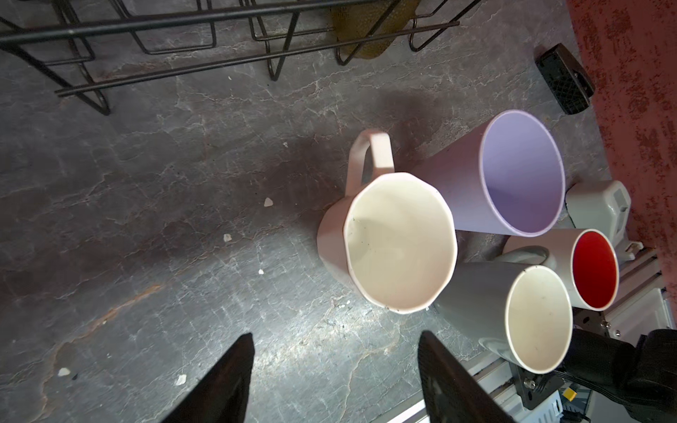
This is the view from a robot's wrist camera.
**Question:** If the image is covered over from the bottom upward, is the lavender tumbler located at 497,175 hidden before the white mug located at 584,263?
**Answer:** no

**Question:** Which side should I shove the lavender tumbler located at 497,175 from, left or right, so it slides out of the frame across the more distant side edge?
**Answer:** right

